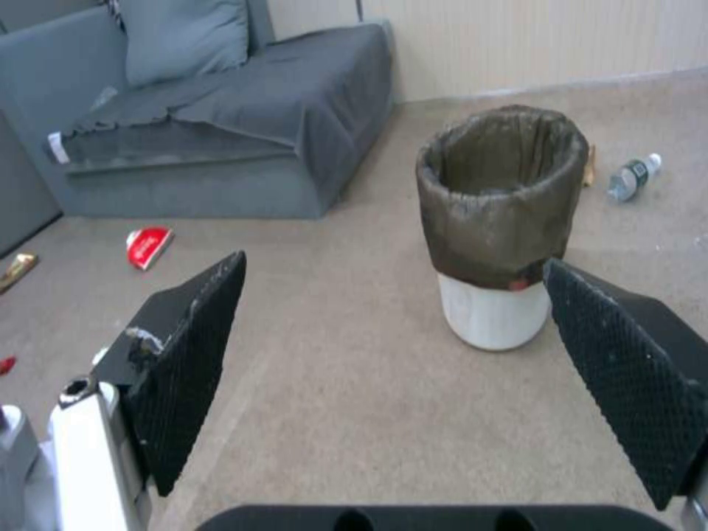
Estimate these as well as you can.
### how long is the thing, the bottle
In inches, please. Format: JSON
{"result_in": 5.9}

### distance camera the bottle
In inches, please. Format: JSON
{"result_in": 32.4}

